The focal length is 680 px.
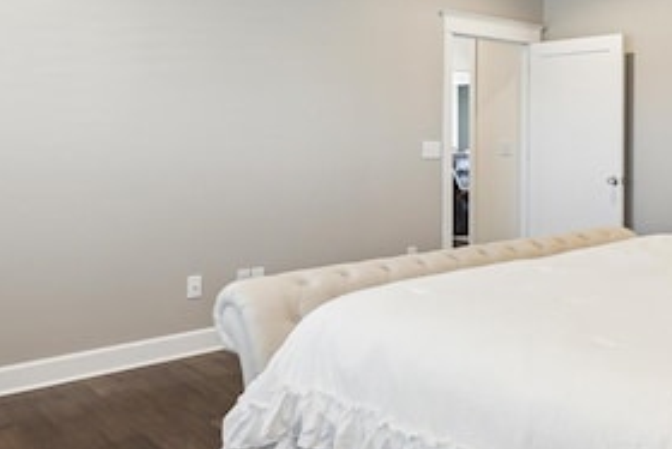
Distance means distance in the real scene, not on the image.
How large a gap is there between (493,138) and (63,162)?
324 centimetres

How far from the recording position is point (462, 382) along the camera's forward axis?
1413mm

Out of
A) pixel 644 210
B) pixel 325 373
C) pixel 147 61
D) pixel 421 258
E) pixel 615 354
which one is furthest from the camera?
pixel 644 210

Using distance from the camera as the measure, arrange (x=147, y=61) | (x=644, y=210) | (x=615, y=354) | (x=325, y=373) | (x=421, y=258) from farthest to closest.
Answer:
(x=644, y=210) → (x=147, y=61) → (x=421, y=258) → (x=325, y=373) → (x=615, y=354)

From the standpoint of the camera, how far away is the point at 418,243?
5008 mm

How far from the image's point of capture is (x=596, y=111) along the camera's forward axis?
4.79m

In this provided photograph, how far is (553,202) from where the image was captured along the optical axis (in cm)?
521

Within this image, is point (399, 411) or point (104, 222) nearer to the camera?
point (399, 411)

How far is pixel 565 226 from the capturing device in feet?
17.0

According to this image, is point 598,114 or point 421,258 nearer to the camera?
point 421,258

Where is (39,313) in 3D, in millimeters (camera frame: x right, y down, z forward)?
(-1435, 419, 3805)

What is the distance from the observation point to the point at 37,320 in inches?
150

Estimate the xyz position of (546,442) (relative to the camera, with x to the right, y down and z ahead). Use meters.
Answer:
(0.38, 0.39, 1.22)

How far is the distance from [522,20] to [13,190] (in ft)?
12.4

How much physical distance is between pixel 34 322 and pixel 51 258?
33 centimetres

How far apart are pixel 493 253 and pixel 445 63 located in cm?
268

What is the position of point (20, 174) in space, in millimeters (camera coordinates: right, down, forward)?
(-1503, -271, 3667)

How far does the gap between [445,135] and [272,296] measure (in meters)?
3.22

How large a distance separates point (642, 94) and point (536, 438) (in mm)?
4173

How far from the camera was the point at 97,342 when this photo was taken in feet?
13.0

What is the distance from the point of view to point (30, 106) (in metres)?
3.65

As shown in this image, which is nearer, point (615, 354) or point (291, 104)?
point (615, 354)

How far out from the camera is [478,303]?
5.80 feet
